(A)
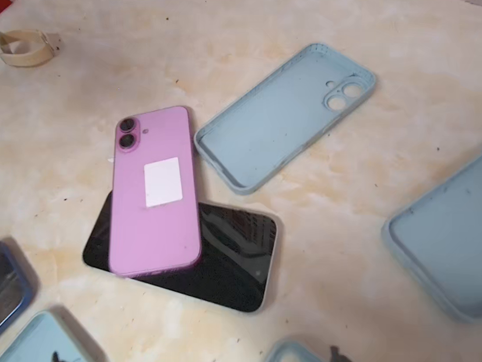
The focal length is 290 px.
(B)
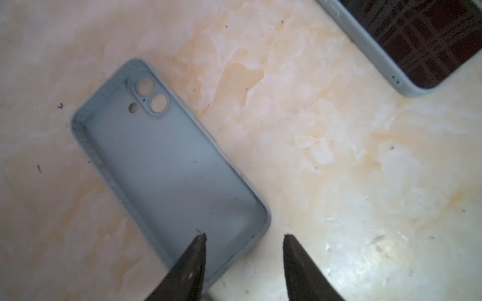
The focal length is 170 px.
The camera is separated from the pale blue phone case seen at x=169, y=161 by 5 inches.
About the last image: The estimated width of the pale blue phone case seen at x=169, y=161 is 3 inches.
